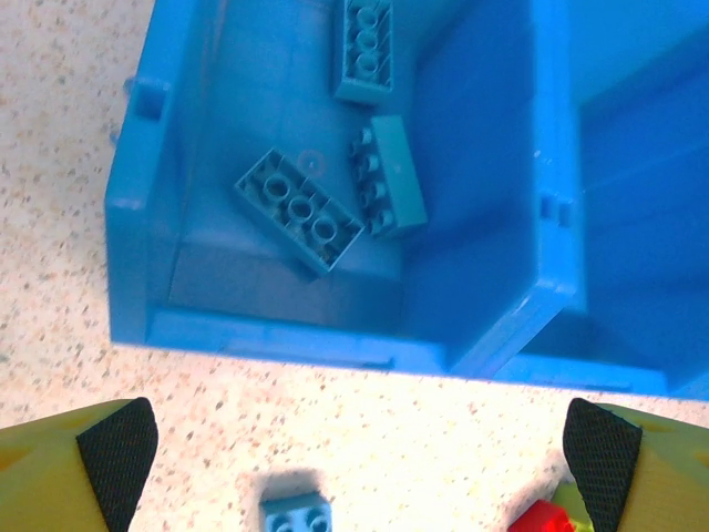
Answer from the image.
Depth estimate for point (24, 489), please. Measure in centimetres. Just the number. 6.0
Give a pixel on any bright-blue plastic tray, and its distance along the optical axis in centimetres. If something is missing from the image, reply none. (277, 338), 17.6 cm
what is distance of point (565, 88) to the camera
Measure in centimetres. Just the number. 18.1
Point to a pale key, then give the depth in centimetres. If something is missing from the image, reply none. none
